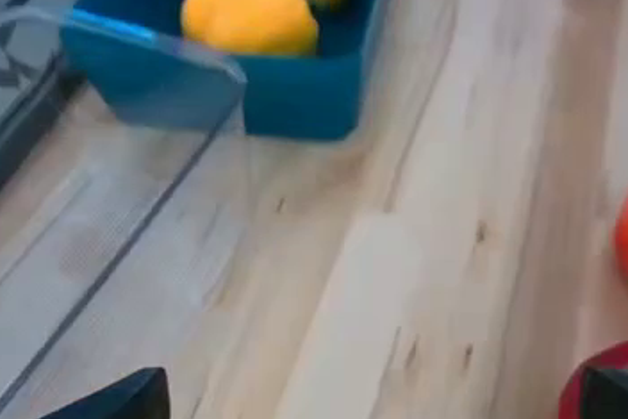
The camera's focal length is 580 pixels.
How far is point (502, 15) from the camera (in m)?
0.422
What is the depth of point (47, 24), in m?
0.319
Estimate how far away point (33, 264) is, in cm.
33.7
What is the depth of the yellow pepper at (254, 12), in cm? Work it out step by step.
Real span ≈ 7.7 cm
Endpoints: (182, 12), (311, 12)
Span in pixels = 311 − 182 = 129 px
Depth = focal length × real span / span in pixels = 580 × 7.7 / 129 = 34.6 cm
